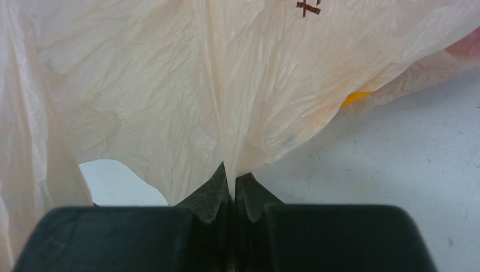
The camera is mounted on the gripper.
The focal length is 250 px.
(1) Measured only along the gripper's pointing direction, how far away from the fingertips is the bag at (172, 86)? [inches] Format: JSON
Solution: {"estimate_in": 3.0}
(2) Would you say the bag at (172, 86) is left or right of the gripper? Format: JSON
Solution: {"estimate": "left"}
